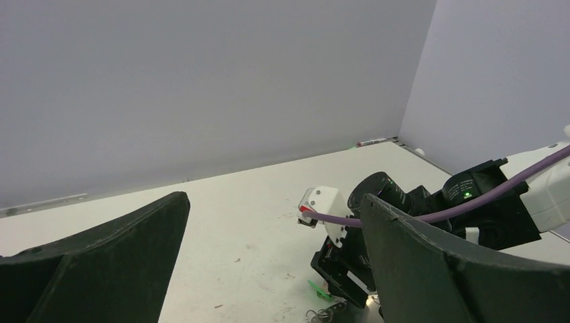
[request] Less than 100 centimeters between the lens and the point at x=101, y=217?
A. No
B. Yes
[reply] B. Yes
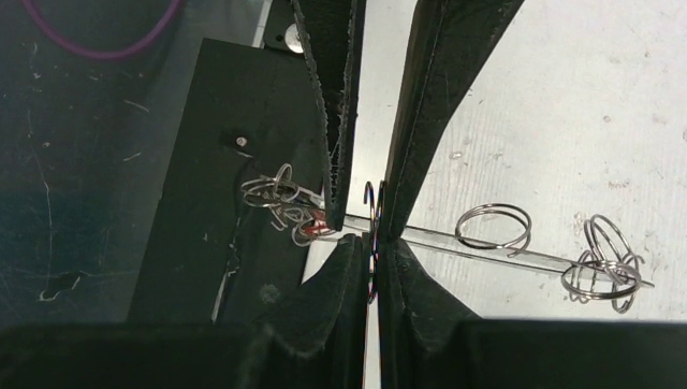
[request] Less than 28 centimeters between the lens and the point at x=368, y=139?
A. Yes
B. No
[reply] B. No
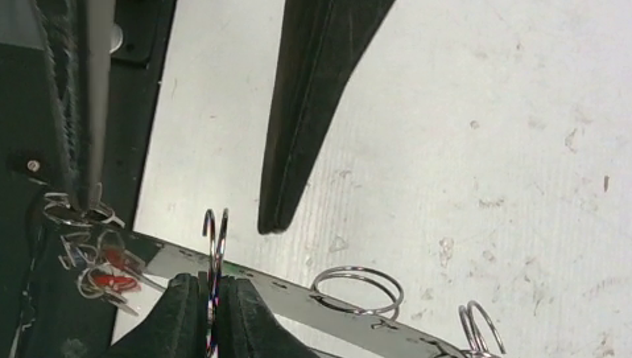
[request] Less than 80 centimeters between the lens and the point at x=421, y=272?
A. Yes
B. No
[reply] A. Yes
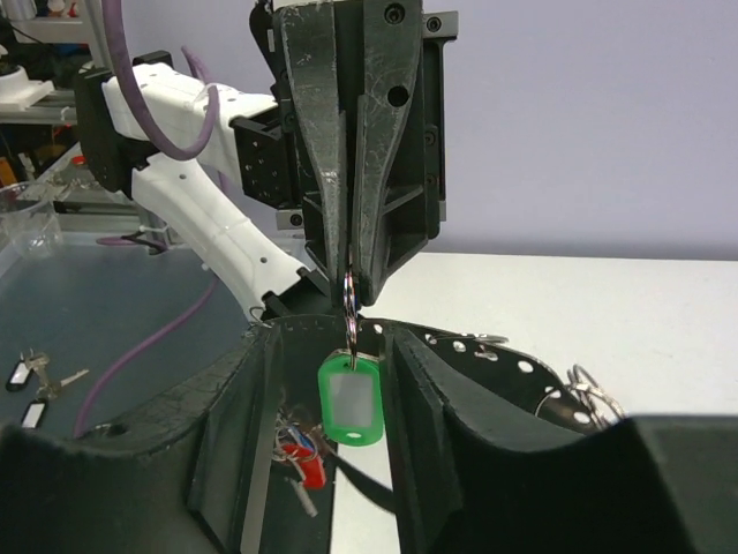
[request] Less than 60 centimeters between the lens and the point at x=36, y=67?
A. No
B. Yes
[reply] A. No
